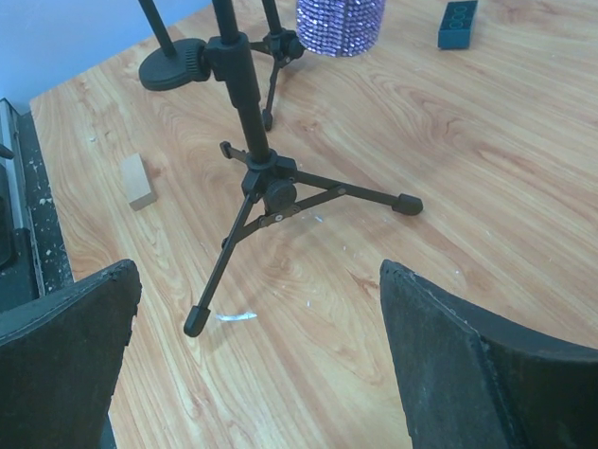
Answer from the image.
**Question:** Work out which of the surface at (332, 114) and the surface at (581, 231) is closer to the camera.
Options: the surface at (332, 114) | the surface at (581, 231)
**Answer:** the surface at (581, 231)

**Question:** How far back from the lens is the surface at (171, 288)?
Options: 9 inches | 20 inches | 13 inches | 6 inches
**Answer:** 13 inches

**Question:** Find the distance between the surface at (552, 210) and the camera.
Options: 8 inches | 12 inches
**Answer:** 12 inches

